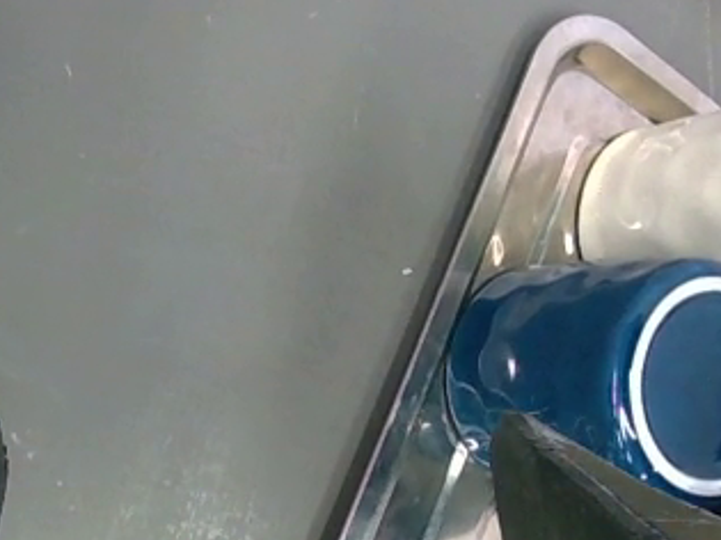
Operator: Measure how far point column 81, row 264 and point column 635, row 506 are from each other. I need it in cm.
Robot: I'd say 21.8 centimeters.
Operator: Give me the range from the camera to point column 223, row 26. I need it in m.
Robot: 0.314 meters.
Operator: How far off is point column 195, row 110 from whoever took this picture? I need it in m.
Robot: The depth is 0.307 meters.
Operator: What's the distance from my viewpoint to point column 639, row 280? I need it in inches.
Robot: 11.7 inches from the camera.
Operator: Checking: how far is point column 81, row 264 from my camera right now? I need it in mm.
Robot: 283 millimeters from the camera.
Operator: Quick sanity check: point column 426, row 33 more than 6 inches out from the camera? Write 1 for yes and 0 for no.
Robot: 1
